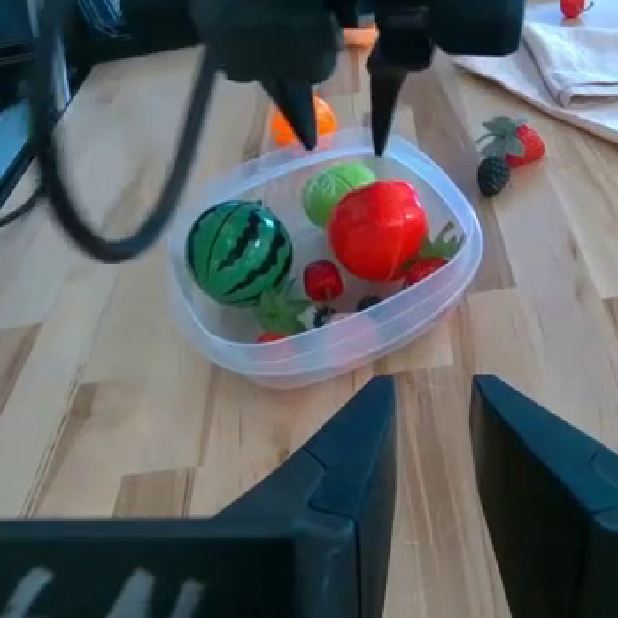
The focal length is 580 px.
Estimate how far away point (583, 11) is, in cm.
56.6
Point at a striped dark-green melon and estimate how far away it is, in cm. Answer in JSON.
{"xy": [239, 248], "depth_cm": 30.4}
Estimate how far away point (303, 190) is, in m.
0.37
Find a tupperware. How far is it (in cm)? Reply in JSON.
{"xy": [323, 273], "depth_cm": 32.4}
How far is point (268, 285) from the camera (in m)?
0.32
